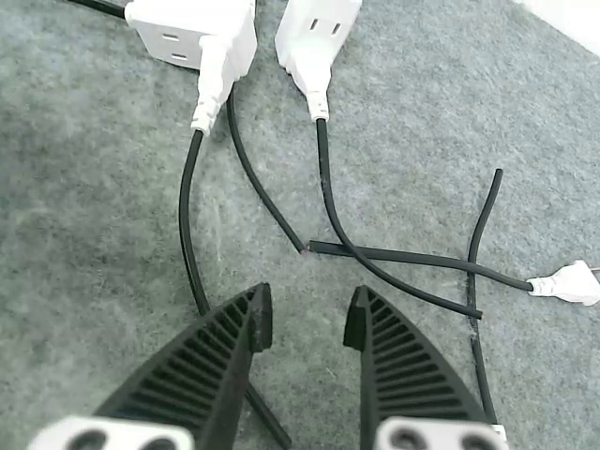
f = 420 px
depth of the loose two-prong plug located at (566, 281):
8.7 inches.
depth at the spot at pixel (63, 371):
5.4 inches.
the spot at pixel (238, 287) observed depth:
6.6 inches.
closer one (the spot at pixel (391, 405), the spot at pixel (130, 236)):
The spot at pixel (391, 405).
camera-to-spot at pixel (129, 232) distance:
6.3 inches.
